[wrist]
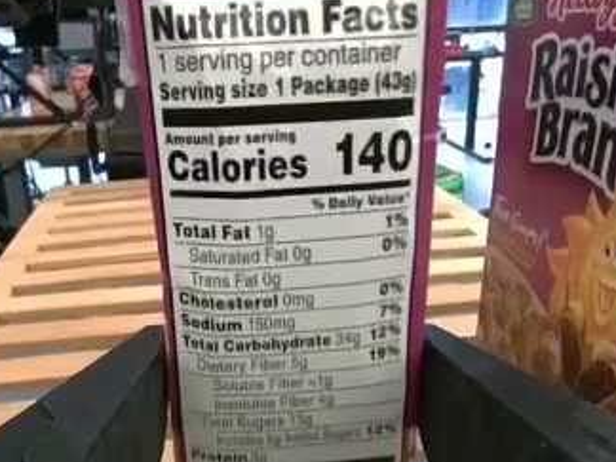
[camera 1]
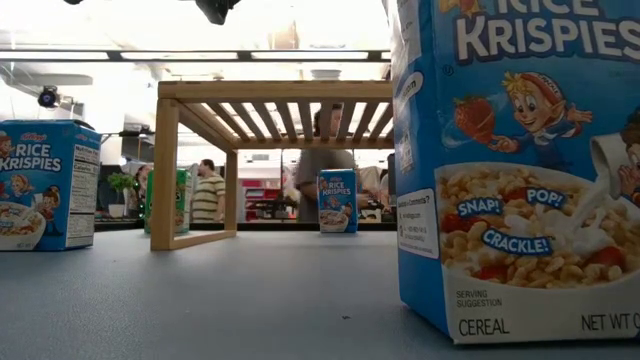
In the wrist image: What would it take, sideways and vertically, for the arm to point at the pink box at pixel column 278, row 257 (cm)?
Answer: 0.6 cm left, 2.4 cm up
